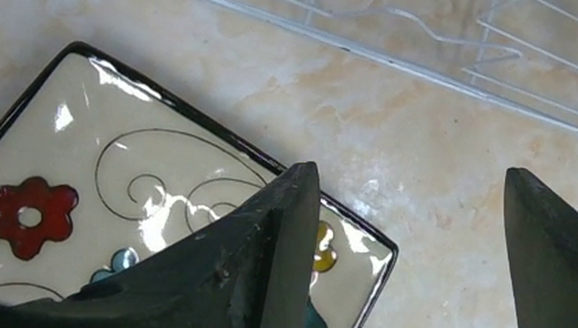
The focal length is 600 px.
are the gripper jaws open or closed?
Open
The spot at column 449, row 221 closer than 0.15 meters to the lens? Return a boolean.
False
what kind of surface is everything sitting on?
A glossy beige surface with a marbled, stone-like pattern.
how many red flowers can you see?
One
